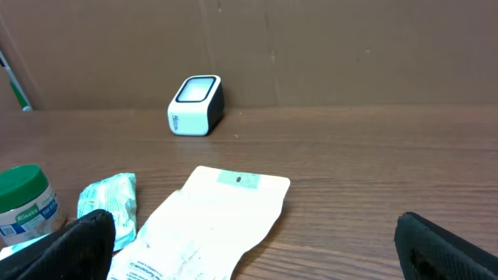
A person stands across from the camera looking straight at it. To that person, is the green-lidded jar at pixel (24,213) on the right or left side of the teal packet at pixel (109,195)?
right
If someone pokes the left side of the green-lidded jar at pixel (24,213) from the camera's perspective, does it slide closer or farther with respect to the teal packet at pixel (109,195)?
closer
